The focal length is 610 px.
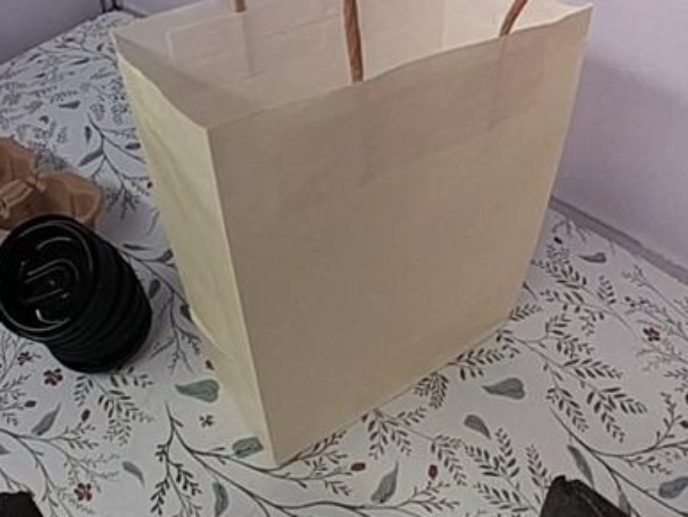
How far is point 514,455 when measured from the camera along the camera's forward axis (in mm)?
397

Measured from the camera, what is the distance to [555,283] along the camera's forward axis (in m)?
0.501

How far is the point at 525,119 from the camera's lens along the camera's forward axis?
0.293 metres

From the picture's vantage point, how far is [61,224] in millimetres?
389

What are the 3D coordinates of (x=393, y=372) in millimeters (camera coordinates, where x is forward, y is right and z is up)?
(398, 33, -75)

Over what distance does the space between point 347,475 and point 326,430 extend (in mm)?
34

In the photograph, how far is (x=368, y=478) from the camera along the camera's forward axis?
388 mm

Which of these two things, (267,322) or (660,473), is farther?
(660,473)

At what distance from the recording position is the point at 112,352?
41.6 cm

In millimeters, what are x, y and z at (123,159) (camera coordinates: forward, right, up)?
(617, -237, 107)

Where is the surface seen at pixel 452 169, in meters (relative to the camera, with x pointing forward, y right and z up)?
(0.282, 0.052, 0.042)

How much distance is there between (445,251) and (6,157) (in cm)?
48.4

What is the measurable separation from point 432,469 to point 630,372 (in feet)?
0.588

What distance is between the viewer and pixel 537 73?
27.4cm

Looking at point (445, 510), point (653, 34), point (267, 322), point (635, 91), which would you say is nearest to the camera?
point (267, 322)

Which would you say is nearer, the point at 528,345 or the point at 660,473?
the point at 660,473

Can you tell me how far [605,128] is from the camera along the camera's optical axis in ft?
1.668

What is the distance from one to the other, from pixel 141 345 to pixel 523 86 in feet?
1.074

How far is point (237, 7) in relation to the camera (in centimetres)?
28.5

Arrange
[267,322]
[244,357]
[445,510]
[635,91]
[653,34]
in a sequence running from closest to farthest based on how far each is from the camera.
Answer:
[267,322] < [244,357] < [445,510] < [653,34] < [635,91]

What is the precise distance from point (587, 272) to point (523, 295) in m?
0.070

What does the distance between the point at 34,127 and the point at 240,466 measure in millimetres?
512

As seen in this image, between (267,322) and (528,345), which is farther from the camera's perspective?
(528,345)
